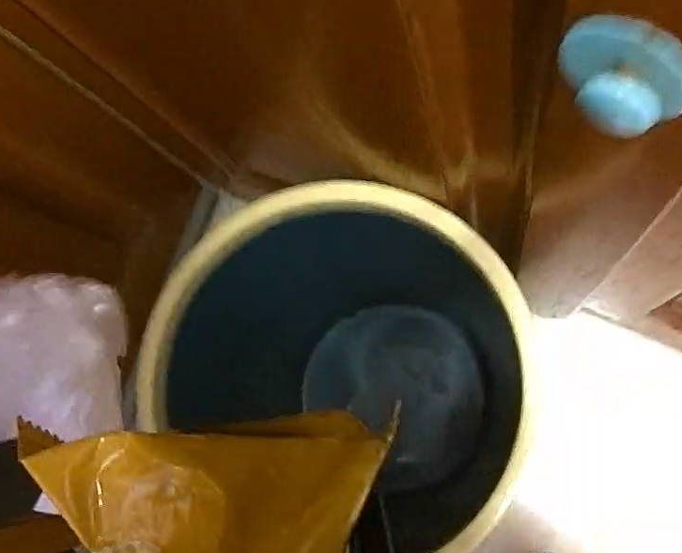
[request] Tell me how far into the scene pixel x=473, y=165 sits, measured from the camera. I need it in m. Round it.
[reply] 0.26
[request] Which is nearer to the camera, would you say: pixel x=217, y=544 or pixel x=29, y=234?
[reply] pixel x=217, y=544
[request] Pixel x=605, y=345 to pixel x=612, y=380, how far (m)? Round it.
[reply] 0.03
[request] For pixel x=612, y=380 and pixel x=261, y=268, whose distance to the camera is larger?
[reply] pixel x=612, y=380
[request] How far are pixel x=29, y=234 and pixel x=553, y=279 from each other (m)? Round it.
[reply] 0.36
